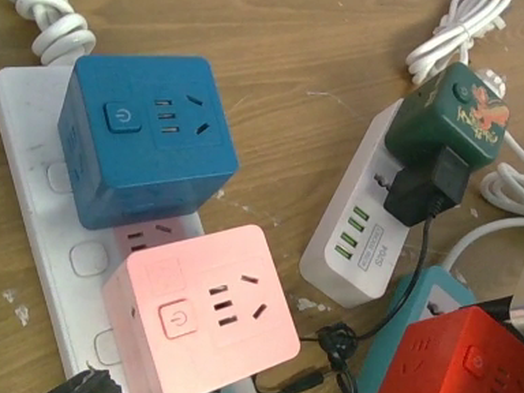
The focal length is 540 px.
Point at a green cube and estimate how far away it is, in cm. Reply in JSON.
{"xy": [455, 111], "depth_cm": 33.5}
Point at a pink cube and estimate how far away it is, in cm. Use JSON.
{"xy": [199, 315], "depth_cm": 20.5}
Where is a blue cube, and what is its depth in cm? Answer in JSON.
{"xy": [145, 135], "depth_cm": 22.0}
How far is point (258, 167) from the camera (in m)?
0.352
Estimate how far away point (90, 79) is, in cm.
21.5
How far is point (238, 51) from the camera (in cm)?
37.3
